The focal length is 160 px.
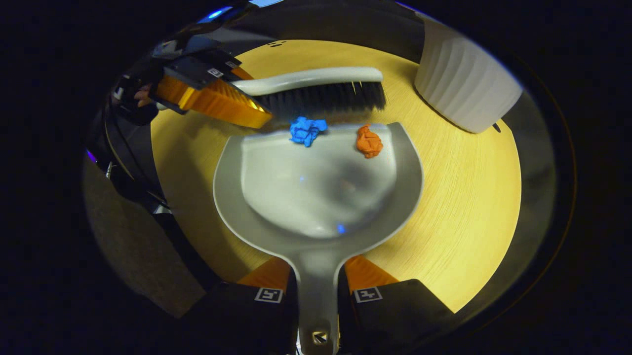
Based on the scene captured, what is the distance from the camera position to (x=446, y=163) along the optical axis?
0.175 meters

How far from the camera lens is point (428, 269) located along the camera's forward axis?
130 mm

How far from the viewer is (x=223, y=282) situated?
64mm

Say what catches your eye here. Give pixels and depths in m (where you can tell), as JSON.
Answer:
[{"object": "orange scrap", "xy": [369, 141], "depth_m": 0.168}, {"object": "dustpan", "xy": [316, 197], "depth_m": 0.173}, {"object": "bin", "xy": [464, 84]}, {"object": "yellow desktop", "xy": [459, 197]}, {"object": "blue paper scrap", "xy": [306, 130], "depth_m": 0.172}]

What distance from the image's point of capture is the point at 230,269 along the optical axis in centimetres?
15.7

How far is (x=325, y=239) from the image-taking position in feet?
0.486

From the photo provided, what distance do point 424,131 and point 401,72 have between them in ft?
0.733

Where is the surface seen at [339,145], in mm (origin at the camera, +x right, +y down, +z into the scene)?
(28, -49, 186)

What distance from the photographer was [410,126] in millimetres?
200

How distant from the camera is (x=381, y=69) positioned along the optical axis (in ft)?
0.851

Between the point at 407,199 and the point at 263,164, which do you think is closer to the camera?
the point at 407,199

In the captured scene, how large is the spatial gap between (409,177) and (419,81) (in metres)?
0.245

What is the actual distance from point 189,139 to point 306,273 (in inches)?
13.97

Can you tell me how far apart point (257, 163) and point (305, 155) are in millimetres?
63

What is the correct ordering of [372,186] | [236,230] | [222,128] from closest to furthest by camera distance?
[236,230] → [372,186] → [222,128]

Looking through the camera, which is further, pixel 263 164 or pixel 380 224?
pixel 263 164

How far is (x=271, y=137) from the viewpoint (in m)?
0.196

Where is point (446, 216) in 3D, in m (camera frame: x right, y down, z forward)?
(0.170, 0.053, 0.151)
